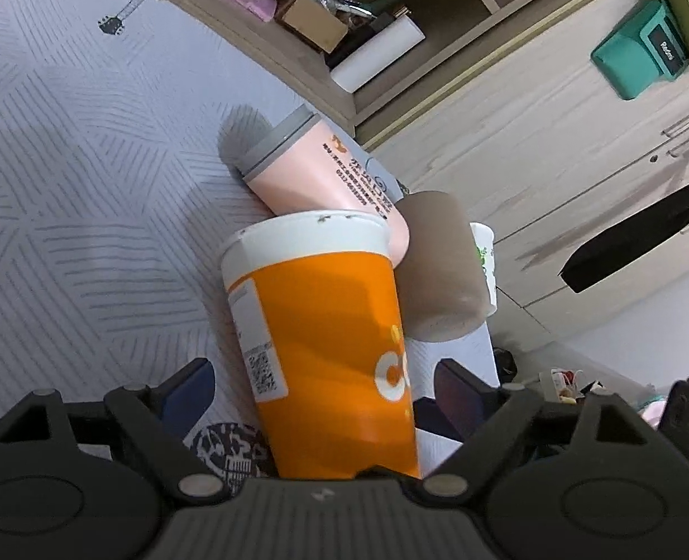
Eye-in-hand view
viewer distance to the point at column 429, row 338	0.327 m
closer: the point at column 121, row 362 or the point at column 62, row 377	the point at column 62, row 377
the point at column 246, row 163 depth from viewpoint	0.232 m
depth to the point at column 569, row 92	0.577 m
